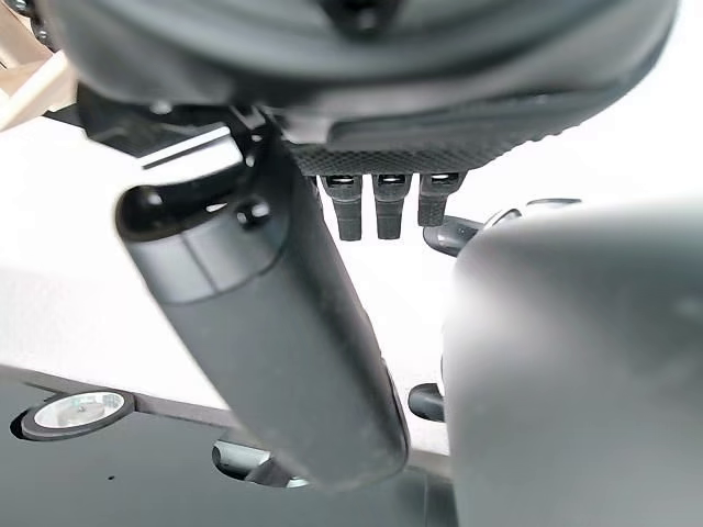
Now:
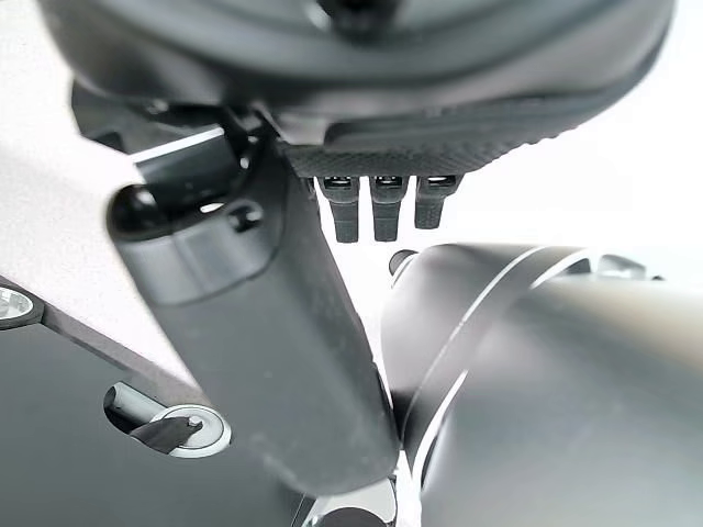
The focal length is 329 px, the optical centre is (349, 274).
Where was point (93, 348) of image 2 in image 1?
[187, 418]
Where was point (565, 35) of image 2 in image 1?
on the gripper
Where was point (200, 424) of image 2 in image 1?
hidden
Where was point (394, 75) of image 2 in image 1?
on the gripper
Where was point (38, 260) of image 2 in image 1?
[117, 357]
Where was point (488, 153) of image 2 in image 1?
on the gripper
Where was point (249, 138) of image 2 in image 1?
on the gripper
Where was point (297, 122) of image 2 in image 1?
on the gripper
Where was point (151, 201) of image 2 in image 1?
on the gripper
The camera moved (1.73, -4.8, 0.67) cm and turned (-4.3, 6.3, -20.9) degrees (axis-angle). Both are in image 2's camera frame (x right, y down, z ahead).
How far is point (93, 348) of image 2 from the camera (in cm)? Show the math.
Same point in image 1: (187, 418)
Lens distortion: small
Without the rotation = (187, 418) rotated by (4.3, -6.3, 20.9) degrees = (105, 323)
Shift in y = 323 − 348 = -25 px
Pixels from centre = 323 − 274 = 49 px
Depth = (focal length × move down − pixels from centre × move ahead) ÷ shift = (329 × (-4.8) − 49 × 0.67) ÷ (-25) = (-1579.2 − 32.83) ÷ (-25) = -1612.03 ÷ (-25) = 64.5 cm
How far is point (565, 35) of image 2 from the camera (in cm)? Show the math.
Same point in image 1: it moves with the camera, so can't triangulate
Estimated depth ≈ 4.4 cm
